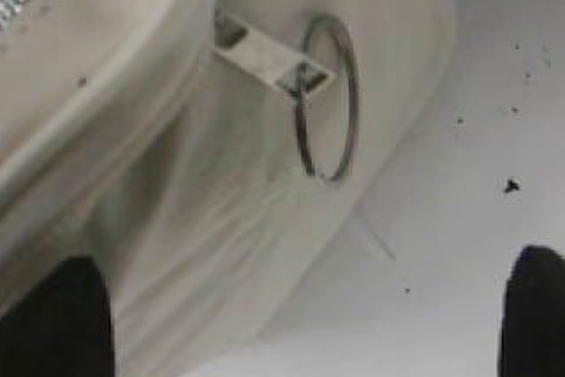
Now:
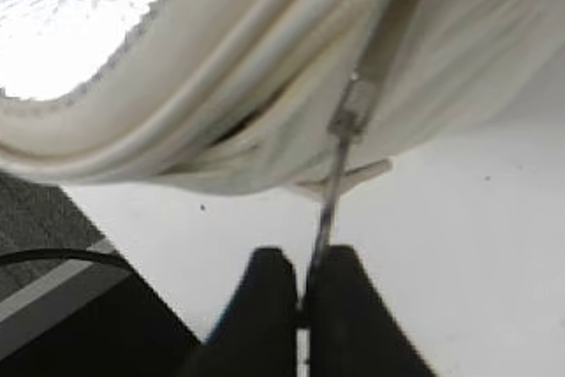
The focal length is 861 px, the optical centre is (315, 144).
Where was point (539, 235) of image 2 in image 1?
out of view
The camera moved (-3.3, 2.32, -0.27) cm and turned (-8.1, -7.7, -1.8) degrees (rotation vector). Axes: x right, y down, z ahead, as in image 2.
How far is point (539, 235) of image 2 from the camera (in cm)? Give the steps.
In image 1: out of view, so can't triangulate
Depth ≈ 21.6 cm
